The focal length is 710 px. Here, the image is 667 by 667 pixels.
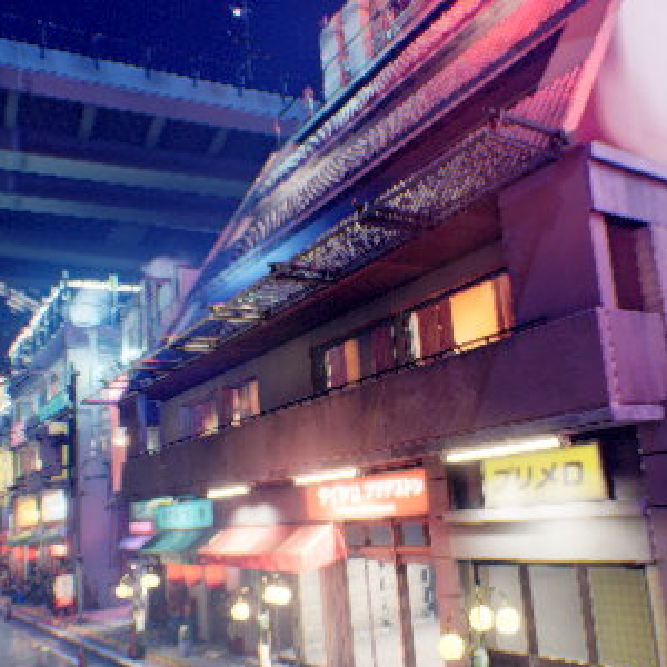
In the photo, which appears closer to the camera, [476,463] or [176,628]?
[476,463]

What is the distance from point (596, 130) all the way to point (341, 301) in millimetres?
6195

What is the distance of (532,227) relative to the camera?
8510 millimetres

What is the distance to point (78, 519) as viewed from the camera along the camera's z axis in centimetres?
2768

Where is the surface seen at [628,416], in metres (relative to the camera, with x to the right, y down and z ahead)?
(3.18, 0.91, 7.36)

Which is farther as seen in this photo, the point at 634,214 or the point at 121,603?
the point at 121,603

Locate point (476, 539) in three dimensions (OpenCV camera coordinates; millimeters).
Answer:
(2116, 3018, 10039)

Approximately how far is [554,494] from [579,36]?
6.29 m

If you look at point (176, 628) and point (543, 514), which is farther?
point (176, 628)

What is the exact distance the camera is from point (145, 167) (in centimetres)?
4224

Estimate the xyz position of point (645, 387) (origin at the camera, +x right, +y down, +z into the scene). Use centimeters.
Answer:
(349, 62, 764)

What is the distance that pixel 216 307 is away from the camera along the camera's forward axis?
44.6 ft

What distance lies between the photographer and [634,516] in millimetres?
7856

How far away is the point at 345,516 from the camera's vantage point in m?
13.2

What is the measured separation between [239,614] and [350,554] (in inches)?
281

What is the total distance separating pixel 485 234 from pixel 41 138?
117 feet

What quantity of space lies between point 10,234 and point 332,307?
48.1 m

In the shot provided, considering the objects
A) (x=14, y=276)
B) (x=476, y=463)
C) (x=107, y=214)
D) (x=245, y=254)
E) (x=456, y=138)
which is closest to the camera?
(x=476, y=463)

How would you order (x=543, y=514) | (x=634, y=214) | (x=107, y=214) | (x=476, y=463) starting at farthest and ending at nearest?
(x=107, y=214), (x=476, y=463), (x=543, y=514), (x=634, y=214)

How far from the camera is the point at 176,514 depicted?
68.2 feet

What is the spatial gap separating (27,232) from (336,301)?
48.6m

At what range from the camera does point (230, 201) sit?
49972 mm

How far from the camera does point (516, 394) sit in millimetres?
8380
